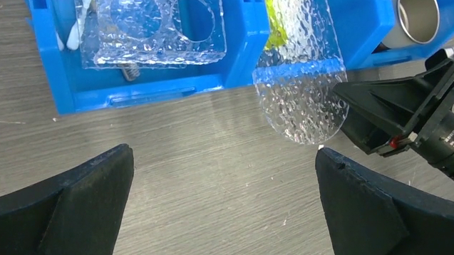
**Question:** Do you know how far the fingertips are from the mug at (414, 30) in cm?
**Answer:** 36.4 cm

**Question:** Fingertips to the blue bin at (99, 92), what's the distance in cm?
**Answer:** 14.3 cm

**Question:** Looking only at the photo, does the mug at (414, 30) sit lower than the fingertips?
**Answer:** no

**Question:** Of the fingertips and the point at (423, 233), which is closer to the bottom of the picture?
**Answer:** the point at (423, 233)

